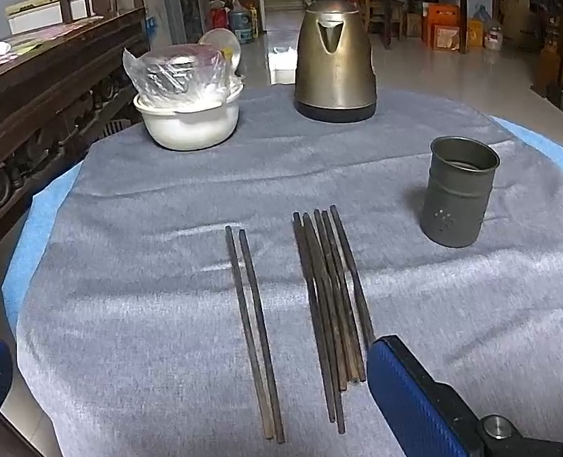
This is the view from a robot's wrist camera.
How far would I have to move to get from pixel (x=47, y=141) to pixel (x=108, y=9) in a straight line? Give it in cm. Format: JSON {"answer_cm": 121.3}
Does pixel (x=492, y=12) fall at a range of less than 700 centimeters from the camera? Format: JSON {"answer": true}
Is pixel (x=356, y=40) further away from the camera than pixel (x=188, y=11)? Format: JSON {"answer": false}
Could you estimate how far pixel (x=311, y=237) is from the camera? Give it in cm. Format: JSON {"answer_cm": 46.2}
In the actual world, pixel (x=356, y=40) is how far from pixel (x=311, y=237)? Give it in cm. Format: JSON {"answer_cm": 39.7}
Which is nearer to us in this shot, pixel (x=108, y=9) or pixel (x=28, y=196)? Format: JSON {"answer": "pixel (x=28, y=196)"}
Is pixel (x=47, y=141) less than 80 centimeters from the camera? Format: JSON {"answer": true}
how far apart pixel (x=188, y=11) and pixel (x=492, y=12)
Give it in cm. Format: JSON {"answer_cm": 367.0}
